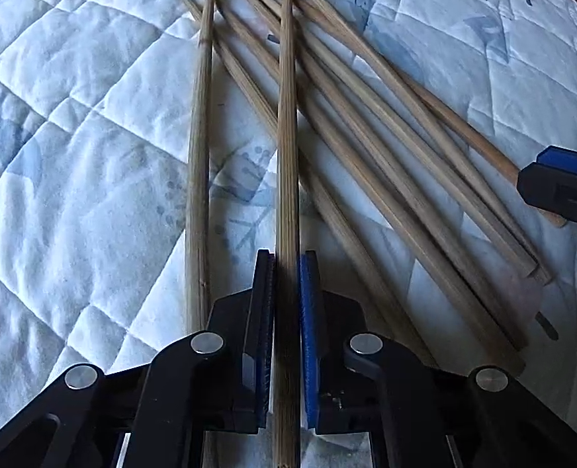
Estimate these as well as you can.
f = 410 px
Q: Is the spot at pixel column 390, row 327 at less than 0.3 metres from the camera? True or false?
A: true
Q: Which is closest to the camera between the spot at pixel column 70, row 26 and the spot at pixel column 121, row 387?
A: the spot at pixel column 121, row 387
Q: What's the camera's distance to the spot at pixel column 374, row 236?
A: 0.142 metres
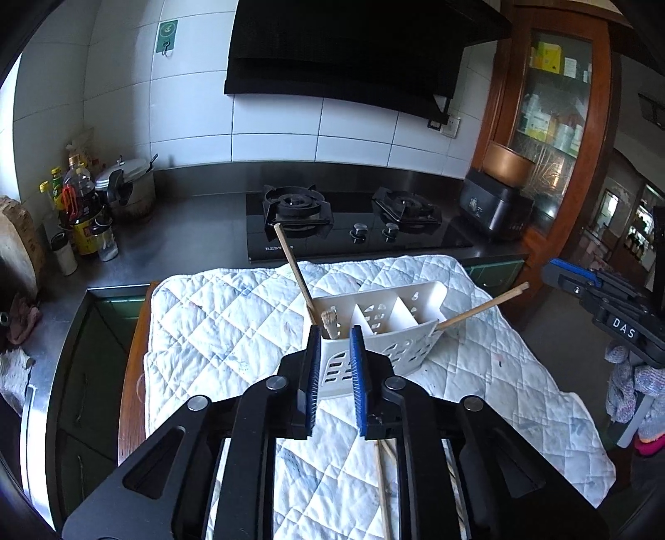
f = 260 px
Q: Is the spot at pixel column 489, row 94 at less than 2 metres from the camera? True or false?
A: true
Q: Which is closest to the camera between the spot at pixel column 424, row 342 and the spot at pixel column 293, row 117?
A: the spot at pixel column 424, row 342
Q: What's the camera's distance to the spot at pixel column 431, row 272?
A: 0.600 metres
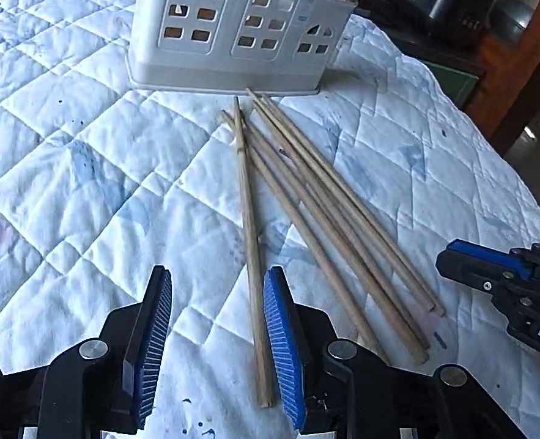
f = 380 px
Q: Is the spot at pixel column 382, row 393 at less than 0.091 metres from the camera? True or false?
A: true
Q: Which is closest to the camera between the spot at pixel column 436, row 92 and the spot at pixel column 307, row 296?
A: the spot at pixel column 307, row 296
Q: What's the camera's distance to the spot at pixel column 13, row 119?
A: 0.216 metres
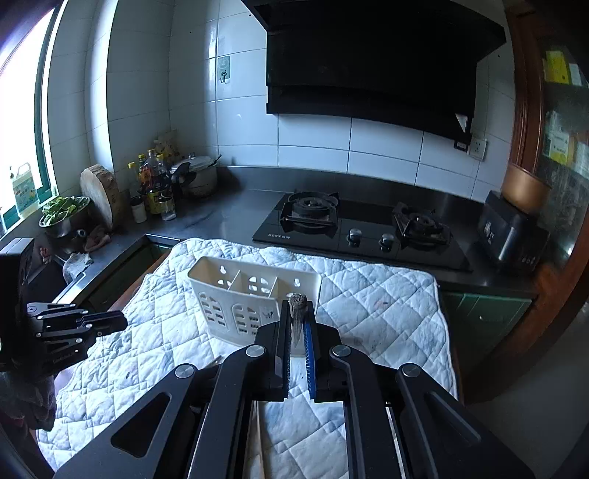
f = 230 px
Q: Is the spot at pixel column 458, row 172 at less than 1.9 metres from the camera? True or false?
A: true
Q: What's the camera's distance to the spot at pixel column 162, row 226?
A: 0.779 metres
